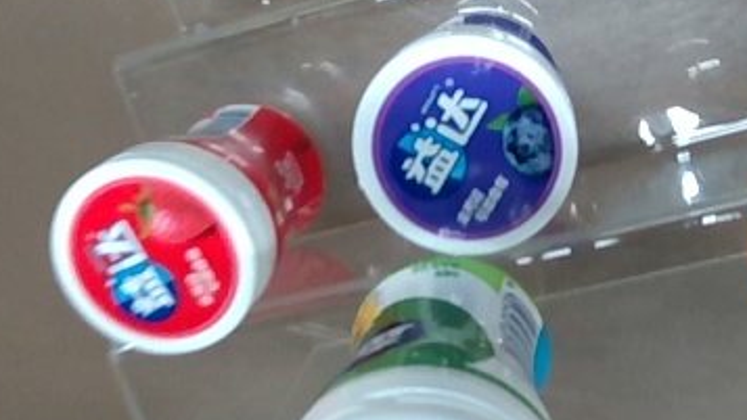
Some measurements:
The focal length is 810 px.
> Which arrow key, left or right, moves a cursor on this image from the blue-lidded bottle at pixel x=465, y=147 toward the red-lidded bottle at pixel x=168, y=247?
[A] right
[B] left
[B] left
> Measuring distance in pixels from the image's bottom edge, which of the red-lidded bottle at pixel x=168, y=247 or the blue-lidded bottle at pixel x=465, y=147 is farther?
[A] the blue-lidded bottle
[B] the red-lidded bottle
[A] the blue-lidded bottle
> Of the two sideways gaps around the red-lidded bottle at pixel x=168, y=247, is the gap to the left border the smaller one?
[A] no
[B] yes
[B] yes
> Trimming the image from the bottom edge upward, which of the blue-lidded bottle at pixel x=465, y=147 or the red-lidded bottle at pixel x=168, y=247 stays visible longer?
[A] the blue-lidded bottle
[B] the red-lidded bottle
[A] the blue-lidded bottle
